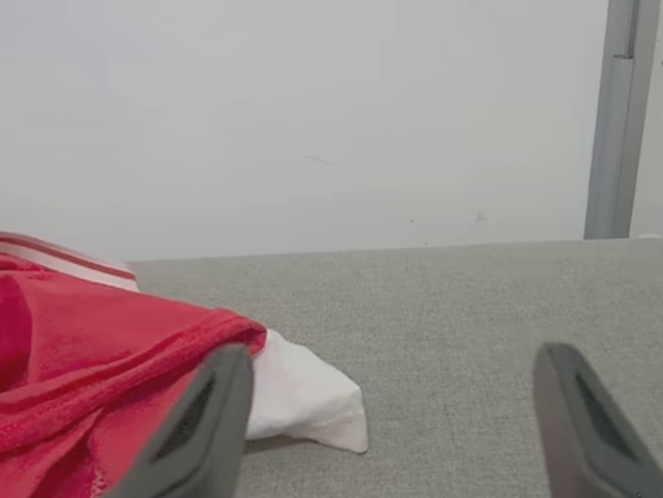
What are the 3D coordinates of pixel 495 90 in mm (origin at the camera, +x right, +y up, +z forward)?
(144, 140, 600)

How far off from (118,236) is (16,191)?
97 millimetres

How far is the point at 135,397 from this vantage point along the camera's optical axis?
26.0 cm

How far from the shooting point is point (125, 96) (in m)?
0.605

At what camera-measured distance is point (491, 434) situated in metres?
0.292

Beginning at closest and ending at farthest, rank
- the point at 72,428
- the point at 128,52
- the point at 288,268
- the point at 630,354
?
the point at 72,428, the point at 630,354, the point at 288,268, the point at 128,52

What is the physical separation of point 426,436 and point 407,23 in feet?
1.288

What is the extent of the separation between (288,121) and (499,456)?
1.322ft

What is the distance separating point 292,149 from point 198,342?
1.234 feet

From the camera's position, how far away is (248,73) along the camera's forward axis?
1.957 ft

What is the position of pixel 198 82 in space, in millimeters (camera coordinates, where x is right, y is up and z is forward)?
(-114, 143, 599)

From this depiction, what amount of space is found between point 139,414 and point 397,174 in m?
0.420

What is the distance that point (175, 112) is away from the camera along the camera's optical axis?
0.611 metres

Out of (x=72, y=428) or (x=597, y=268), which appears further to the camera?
(x=597, y=268)

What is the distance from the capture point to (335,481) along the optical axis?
0.896ft

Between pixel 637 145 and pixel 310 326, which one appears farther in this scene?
pixel 637 145

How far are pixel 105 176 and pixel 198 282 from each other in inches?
9.80

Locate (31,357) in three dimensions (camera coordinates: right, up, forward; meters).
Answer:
(-0.110, -0.040, 0.259)

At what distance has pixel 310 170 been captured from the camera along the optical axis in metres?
0.633

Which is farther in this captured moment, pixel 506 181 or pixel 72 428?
pixel 506 181

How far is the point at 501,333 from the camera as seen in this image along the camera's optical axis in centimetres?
36.2

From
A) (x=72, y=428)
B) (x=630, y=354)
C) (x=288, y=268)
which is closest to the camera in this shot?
(x=72, y=428)

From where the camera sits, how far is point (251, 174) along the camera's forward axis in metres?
0.635
